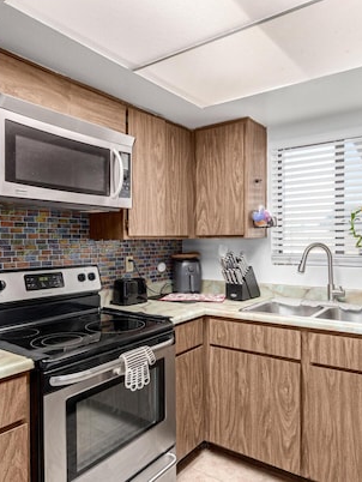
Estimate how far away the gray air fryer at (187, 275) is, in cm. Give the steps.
Edges: (186, 252), (186, 293)
Real size ≈ 29.9 cm
Size in pixels = 293 - 252 = 41 px
Focal length ≈ 380 px
Depth = focal length × real size / size in pixels = 380 × 29.9 / 41 = 277.1 cm
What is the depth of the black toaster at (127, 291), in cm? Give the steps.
Edges: (112, 291), (147, 291)
Real size ≈ 22.0 cm
Size in pixels = 147 - 112 = 35 px
Depth = focal length × real size / size in pixels = 380 × 22.0 / 35 = 238.9 cm
